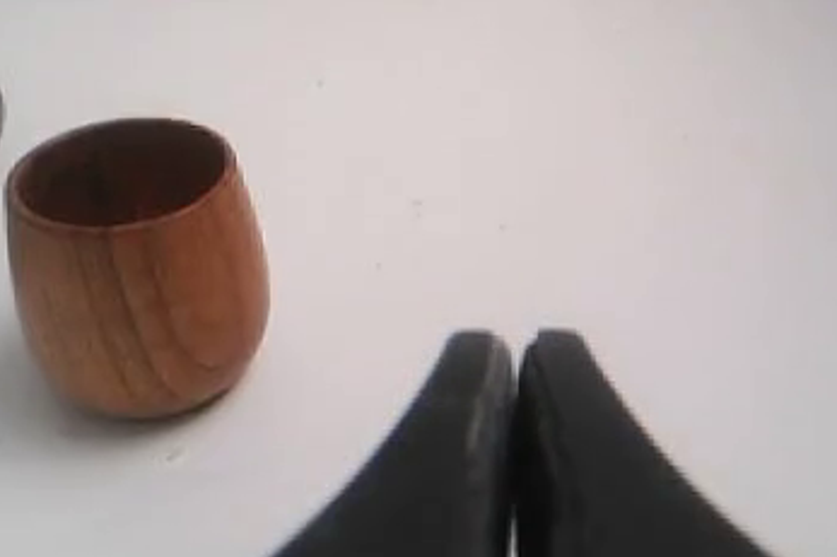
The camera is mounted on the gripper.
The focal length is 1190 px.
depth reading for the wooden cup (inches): 13.1
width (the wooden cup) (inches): 2.9
